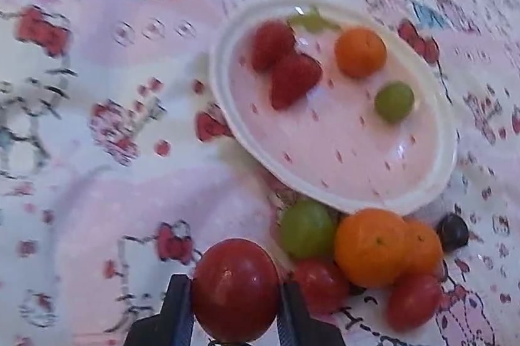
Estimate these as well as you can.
Q: depth from camera for the pink cartoon-cat bedspread @ x=12, y=144
A: 20.6 cm.
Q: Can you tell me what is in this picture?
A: A dark gripper holds a round red fruit that looks like a tomato over a cartoon-cat cloth, near a pink plate and a pile of small, colorful fruits.
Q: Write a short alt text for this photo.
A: Small colorful fruits on and beside a pink plate on a cartoon-print cloth, with a gripper in front.
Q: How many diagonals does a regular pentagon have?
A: Five
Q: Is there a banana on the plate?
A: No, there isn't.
Q: Does a 1.3 cm opening suffice to grasp the red tomato @ x=235, y=289 across its width? Return a boolean.
A: False
